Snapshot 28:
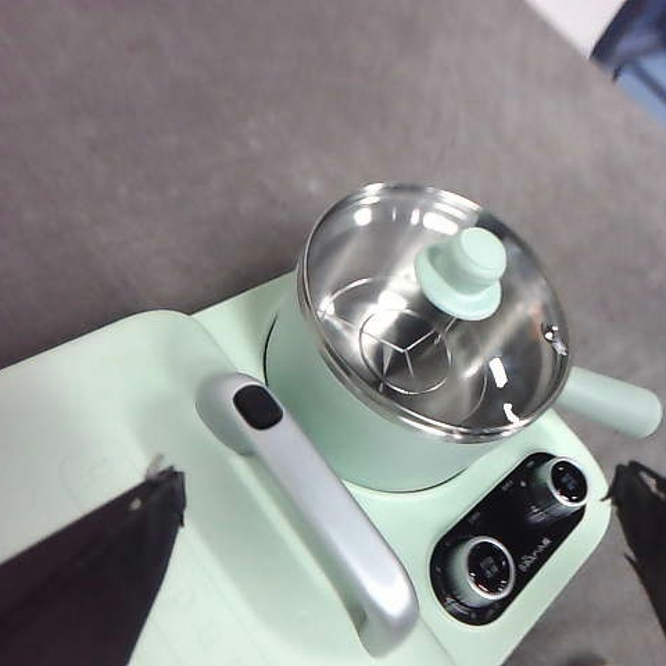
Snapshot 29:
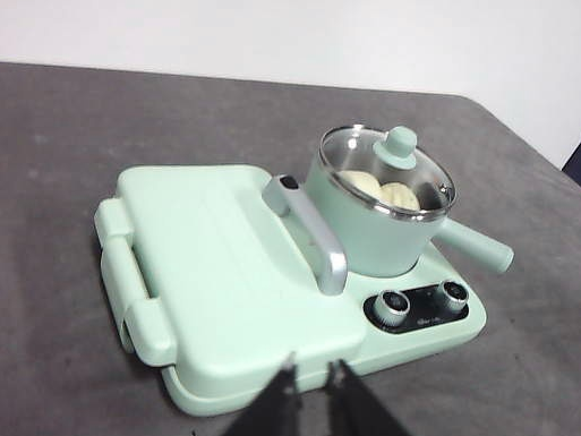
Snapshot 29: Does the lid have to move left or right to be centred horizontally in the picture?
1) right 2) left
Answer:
2
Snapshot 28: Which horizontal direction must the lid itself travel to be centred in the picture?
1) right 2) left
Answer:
2
